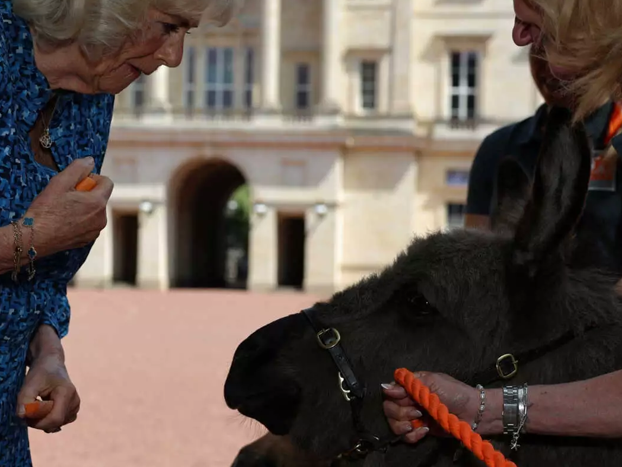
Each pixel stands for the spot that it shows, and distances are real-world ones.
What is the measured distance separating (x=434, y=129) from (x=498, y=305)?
44.1 m

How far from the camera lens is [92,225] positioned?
257 centimetres

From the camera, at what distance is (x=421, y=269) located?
8.87 ft

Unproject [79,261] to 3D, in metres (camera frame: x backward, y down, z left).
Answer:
(-2.94, 0.07, 0.57)

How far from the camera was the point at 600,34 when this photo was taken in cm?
203

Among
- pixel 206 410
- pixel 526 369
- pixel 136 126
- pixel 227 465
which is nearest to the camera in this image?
pixel 526 369

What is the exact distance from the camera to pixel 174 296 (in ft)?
128

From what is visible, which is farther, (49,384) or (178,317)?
(178,317)

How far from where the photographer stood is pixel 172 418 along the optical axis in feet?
43.7

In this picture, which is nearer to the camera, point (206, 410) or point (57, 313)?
point (57, 313)

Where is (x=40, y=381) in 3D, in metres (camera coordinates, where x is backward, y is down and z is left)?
(-2.72, 0.34, 0.62)

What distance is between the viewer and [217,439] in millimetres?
12236

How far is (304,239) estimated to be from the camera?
47.2m

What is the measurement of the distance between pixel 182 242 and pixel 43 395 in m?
44.4

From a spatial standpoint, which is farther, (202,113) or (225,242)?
(225,242)

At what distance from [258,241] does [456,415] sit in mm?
42147

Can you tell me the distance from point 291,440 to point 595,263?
2.87 feet

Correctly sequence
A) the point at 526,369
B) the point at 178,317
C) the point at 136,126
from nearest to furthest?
1. the point at 526,369
2. the point at 178,317
3. the point at 136,126

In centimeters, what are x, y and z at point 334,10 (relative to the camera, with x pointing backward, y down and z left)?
(-4638, -851, -90)

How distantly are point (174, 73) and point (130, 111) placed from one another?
2848mm

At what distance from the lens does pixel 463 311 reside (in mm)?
2618

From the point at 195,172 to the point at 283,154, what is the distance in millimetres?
4500

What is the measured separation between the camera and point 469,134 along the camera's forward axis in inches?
1806
